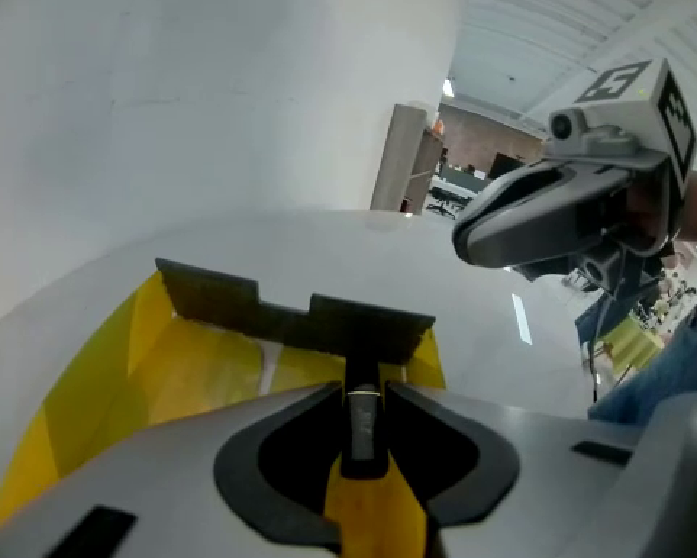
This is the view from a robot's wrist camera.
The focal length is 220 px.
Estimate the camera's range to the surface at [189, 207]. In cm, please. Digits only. 28.0
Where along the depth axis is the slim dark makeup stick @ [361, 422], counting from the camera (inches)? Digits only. 3.7
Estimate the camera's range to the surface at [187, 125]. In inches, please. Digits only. 8.6
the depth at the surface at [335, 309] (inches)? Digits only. 5.2
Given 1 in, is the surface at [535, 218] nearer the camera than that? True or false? False.
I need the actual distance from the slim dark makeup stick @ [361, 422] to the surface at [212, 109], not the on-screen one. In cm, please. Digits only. 39.2
